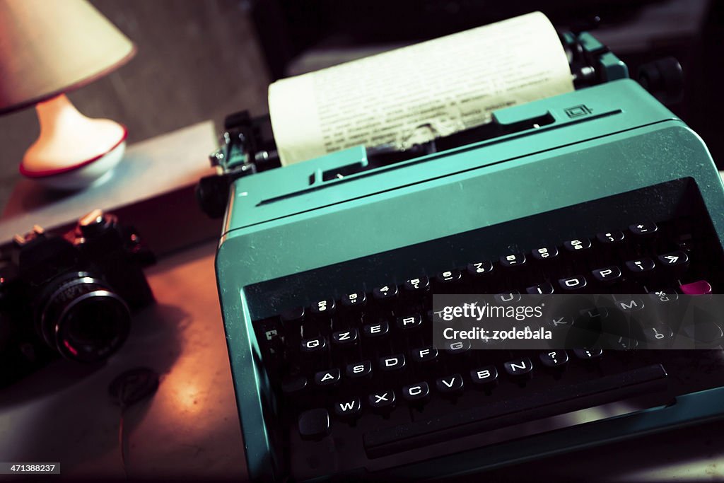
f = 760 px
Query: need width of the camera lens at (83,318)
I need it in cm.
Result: The camera lens at (83,318) has a width of 6.1 cm.
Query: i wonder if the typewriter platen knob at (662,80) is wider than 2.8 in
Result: No.
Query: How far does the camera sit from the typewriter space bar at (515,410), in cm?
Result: Seen from the camera, the typewriter space bar at (515,410) lies at a depth of 40.6 cm.
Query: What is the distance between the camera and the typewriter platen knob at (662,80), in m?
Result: Measured from the camera, the typewriter platen knob at (662,80) is 0.504 m away.
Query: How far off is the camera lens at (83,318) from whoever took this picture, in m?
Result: The camera lens at (83,318) appears at a camera distance of 0.510 m.
